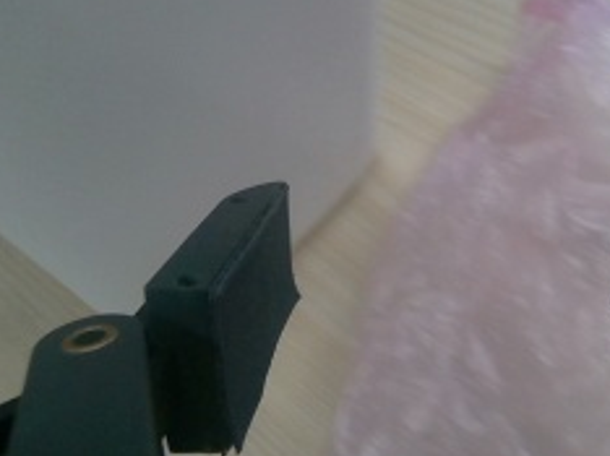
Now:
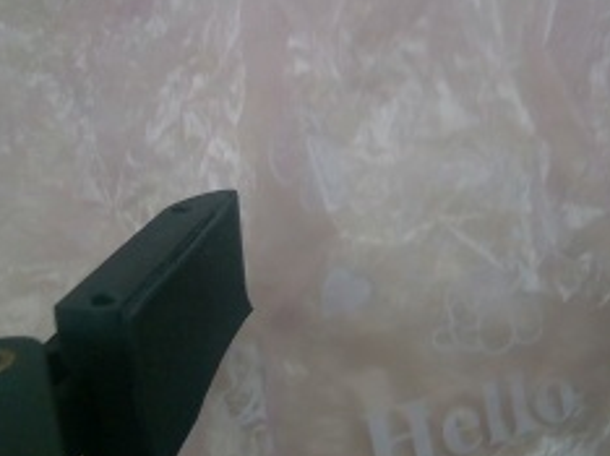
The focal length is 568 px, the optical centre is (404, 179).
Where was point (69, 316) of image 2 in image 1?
on the gripper
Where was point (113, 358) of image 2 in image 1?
on the gripper
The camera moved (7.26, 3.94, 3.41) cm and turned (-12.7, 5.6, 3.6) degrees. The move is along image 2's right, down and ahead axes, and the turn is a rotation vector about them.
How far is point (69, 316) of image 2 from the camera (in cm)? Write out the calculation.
Match in image 1: it moves with the camera, so can't triangulate
Depth by eye ≈ 6.2 cm
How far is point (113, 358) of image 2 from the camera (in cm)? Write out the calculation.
Match in image 1: it moves with the camera, so can't triangulate
Depth by eye ≈ 6.3 cm
